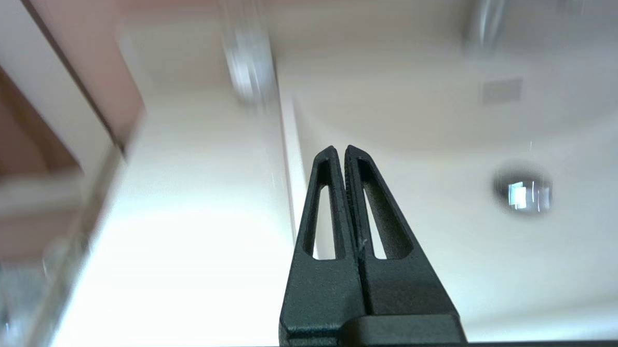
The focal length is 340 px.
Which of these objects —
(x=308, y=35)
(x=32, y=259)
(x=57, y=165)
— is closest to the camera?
(x=308, y=35)

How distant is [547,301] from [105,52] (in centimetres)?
65.2

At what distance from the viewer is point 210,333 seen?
0.288 metres

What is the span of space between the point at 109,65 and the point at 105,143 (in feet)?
0.500

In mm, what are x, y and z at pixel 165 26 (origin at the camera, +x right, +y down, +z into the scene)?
(-199, -205, 463)

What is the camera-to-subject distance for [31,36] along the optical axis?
0.454 meters

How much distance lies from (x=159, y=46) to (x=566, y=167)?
1.971ft

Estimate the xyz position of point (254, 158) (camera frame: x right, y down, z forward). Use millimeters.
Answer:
(-72, -20, 441)

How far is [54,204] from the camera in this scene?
68.4 centimetres

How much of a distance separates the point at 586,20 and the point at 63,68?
771 mm

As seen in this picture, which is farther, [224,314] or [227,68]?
[227,68]

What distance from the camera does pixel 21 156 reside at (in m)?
0.582

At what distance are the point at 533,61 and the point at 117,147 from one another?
0.610 meters

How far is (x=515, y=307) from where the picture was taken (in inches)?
13.41

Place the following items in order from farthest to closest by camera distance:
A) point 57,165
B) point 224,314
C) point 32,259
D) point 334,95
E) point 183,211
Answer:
point 32,259, point 57,165, point 334,95, point 183,211, point 224,314

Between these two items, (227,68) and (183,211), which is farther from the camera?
(227,68)

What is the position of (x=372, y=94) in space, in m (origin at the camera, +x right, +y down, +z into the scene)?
(0.083, -0.105, 0.444)

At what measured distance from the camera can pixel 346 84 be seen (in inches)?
17.32

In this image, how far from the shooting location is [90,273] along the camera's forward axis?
340mm

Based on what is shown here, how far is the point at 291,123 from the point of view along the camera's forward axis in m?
0.395

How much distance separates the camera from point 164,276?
1.085 ft

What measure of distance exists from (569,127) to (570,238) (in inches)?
7.41
